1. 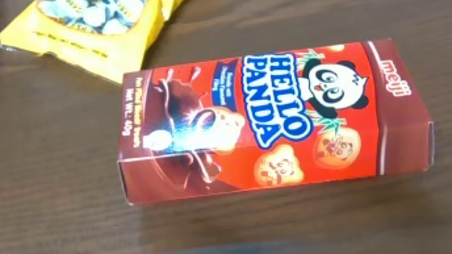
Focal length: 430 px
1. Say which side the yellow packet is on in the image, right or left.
left
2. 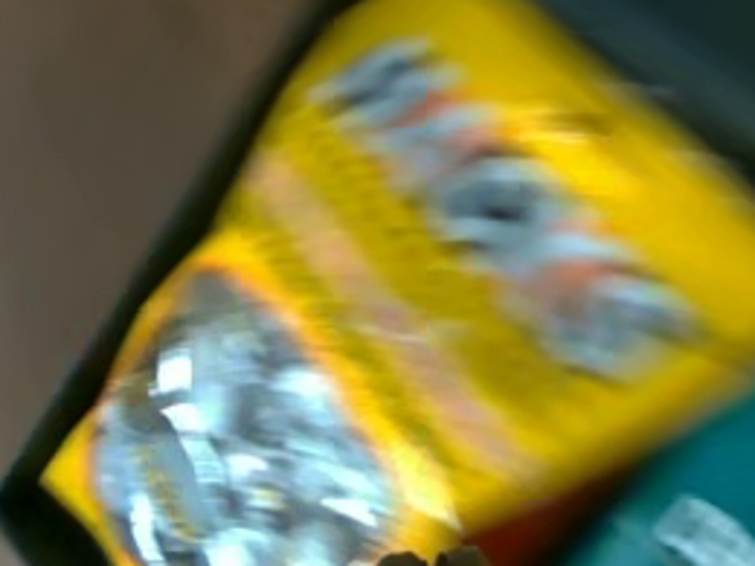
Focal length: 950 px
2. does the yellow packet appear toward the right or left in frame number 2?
right
